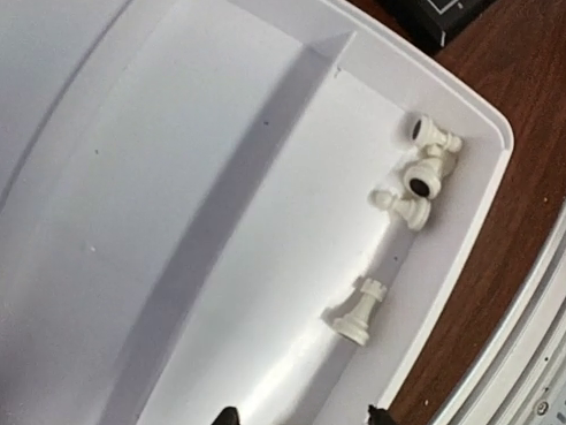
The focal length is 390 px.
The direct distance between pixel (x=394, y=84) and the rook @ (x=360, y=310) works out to 0.101 m.
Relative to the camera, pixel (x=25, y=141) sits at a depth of 0.147 m.
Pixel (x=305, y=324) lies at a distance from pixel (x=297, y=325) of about 0.004 m.
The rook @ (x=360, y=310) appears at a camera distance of 0.162 m.
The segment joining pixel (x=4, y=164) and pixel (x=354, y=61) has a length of 0.166 m.
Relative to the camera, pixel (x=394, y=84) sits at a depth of 0.163 m.
